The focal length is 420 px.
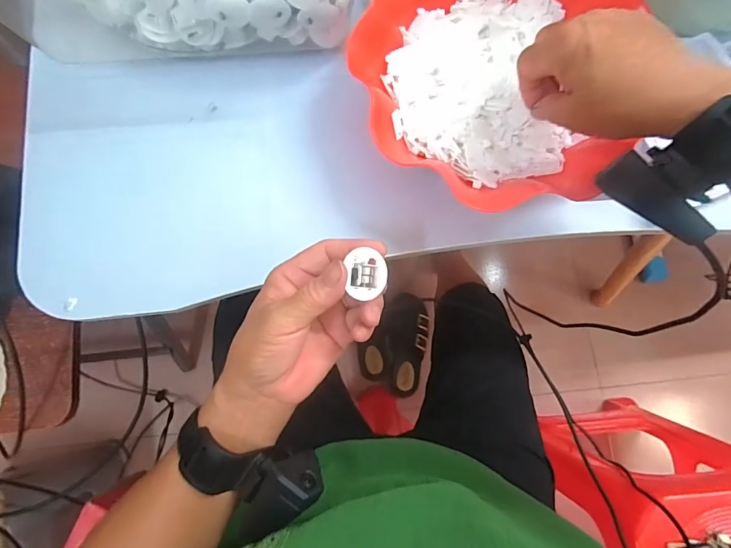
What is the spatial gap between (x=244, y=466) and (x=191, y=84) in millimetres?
319

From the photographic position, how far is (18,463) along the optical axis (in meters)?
0.887

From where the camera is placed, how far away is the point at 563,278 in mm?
1016

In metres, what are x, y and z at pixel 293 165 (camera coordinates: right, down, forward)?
(-0.065, -0.097, 0.374)

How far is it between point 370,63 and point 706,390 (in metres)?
1.377

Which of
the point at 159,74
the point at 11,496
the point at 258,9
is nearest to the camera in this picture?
the point at 258,9

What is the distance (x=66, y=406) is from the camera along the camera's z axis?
1.566 feet

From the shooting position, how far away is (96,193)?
35.8 cm

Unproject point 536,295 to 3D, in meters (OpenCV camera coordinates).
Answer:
(0.429, 0.054, 1.045)

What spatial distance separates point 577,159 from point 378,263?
0.189m

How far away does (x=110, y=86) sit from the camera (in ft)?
1.189

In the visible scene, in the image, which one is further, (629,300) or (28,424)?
(629,300)

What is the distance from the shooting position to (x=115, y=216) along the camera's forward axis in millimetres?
364

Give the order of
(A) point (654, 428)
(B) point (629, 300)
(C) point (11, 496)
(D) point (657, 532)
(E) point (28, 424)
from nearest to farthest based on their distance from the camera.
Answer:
1. (E) point (28, 424)
2. (D) point (657, 532)
3. (C) point (11, 496)
4. (A) point (654, 428)
5. (B) point (629, 300)

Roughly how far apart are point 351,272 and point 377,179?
0.454 feet

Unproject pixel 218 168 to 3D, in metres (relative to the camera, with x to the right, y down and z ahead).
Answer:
(-0.133, -0.095, 0.376)

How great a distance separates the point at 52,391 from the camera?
1.595 feet

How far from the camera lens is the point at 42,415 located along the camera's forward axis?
482 millimetres

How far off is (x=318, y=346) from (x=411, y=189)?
159mm

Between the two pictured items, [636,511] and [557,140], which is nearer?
[557,140]

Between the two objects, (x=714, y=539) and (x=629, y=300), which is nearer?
(x=714, y=539)

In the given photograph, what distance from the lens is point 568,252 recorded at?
1005mm

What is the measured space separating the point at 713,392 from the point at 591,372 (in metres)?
0.489
